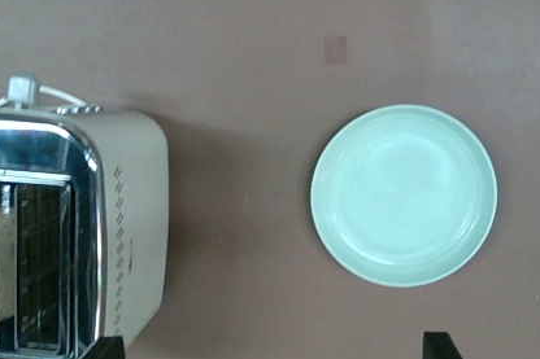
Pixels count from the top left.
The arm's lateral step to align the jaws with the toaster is 22cm to the left.
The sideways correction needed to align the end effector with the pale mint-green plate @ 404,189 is 11cm to the right.
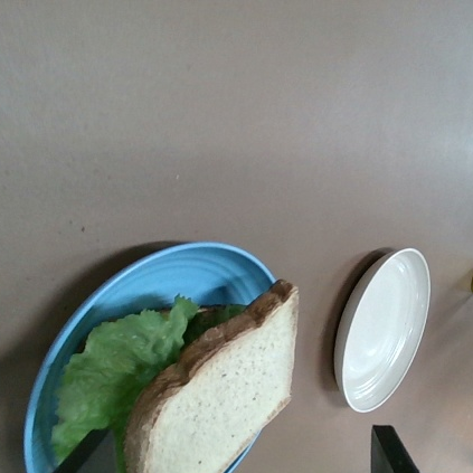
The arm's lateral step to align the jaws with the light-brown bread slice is 3cm to the left.
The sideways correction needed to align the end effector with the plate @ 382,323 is 15cm to the right.
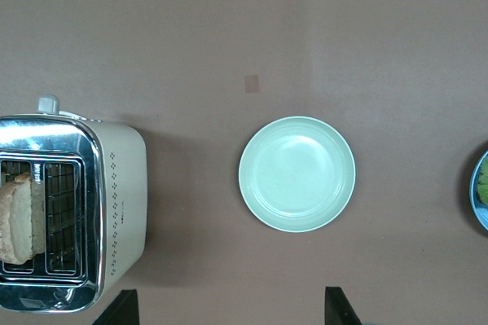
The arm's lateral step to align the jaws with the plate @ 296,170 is 9cm to the right.
